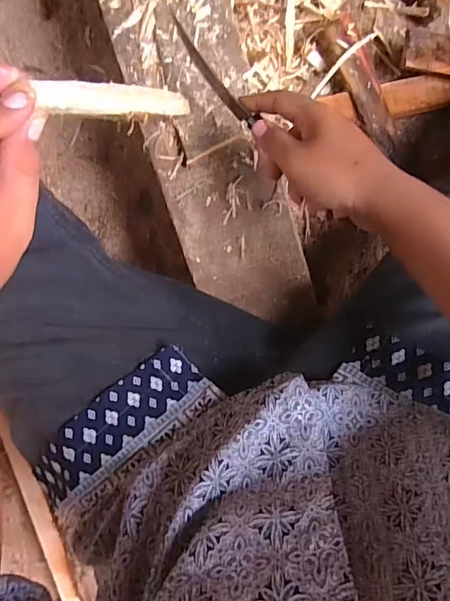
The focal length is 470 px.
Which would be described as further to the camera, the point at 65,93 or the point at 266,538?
the point at 266,538

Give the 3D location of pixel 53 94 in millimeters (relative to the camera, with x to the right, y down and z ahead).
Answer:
(-89, -107, 249)

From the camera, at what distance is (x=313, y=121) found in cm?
35.0

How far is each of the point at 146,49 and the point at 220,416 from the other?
1.139ft

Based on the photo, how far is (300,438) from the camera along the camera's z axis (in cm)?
34.0

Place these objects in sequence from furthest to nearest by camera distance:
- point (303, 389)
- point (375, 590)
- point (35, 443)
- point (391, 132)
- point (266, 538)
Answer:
point (391, 132)
point (35, 443)
point (303, 389)
point (266, 538)
point (375, 590)

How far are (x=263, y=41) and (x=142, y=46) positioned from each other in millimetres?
156

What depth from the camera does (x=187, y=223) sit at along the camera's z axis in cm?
48.1

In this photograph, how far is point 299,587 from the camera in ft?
0.837

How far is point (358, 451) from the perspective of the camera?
0.349m

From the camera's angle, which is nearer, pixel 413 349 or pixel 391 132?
pixel 413 349

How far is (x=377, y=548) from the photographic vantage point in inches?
10.81

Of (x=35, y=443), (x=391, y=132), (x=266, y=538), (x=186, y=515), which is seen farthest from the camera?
(x=391, y=132)

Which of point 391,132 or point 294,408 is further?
point 391,132

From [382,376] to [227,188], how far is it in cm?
23.3

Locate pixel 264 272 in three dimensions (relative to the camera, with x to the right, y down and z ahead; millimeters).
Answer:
(42, -29, 490)

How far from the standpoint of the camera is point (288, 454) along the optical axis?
33.8cm

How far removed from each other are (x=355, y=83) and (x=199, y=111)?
0.195 meters

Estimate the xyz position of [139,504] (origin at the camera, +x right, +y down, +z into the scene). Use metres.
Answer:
(-0.062, 0.150, 0.357)

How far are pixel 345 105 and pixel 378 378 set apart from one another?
0.331m

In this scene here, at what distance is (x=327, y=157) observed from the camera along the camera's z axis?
33.2 centimetres

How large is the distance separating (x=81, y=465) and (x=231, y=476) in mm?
149

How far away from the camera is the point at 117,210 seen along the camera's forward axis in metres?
0.642
